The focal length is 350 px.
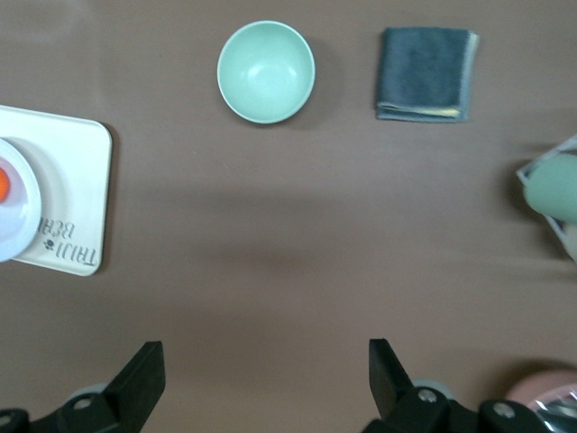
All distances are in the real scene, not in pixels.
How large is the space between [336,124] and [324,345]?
1.137 ft

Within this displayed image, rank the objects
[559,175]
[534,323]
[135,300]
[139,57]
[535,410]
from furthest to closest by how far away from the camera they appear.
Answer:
[135,300], [139,57], [534,323], [535,410], [559,175]

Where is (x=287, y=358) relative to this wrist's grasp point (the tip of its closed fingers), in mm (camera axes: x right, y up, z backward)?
(5, -173, -411)

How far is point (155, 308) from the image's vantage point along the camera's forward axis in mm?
601

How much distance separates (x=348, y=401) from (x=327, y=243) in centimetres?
26.6

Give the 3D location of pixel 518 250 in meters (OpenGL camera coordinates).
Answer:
(0.330, -0.047, -0.500)

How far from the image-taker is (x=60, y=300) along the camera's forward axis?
2.060ft

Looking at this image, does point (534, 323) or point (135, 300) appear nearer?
point (534, 323)

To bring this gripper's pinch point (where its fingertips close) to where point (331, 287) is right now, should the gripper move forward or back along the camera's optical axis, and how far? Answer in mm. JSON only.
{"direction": "forward", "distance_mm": 386}

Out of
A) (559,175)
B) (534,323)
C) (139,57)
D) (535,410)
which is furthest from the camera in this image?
(139,57)

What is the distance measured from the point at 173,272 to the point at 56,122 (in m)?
0.32

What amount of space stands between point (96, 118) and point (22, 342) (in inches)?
17.52

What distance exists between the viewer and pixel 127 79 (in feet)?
1.84

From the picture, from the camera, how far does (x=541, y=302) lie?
1.654 feet

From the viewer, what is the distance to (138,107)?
563 mm

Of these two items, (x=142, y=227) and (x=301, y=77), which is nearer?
(x=301, y=77)

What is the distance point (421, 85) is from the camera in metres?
0.48

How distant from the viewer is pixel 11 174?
0.61 metres

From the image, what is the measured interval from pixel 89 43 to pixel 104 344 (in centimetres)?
51.5

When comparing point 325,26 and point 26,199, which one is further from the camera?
point 26,199

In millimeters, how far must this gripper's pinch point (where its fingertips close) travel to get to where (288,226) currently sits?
387

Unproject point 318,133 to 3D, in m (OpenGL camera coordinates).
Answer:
(0.042, 0.126, -0.524)

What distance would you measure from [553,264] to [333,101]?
395 millimetres

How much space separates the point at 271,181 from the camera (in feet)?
1.78

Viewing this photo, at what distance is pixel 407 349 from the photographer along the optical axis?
542 millimetres

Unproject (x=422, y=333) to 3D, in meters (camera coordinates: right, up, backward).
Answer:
(0.203, -0.178, -0.536)

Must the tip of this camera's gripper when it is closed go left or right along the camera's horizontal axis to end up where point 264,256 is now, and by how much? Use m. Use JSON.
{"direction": "left", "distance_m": 0.031}
